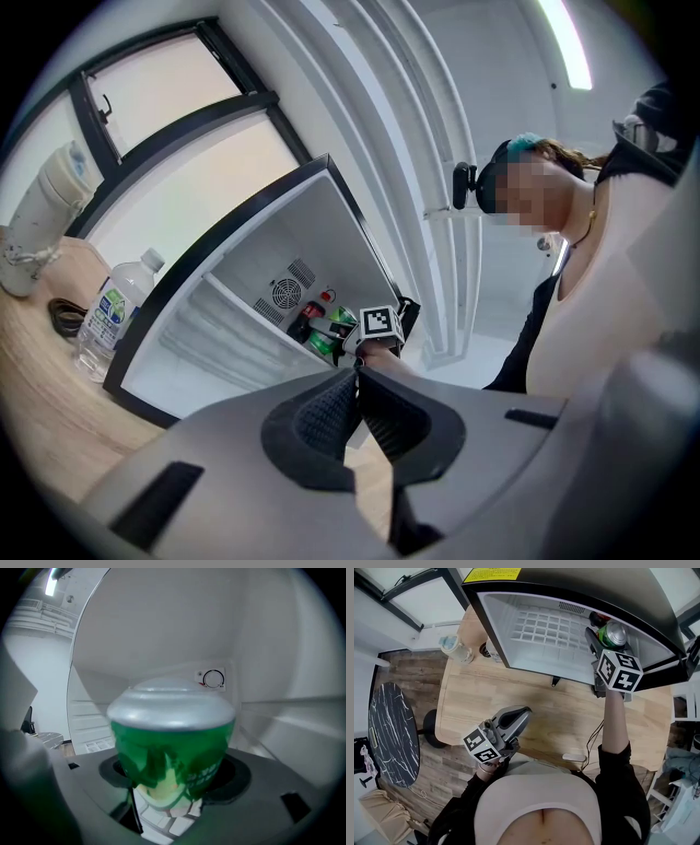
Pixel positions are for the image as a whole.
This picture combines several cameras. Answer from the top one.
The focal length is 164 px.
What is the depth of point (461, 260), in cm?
236.4
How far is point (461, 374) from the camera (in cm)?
210.7
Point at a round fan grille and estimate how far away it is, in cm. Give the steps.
Pixel: (287, 293)
Edges: (275, 304), (297, 282)
Size in the image = √((297 − 275)² + (304 − 282)²) = 31 px
Physical size ≈ 8.1 cm
Depth = focal length × physical size / size in the image = 164 × 8.1 / 31 = 42.9 cm
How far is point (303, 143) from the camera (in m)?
0.809
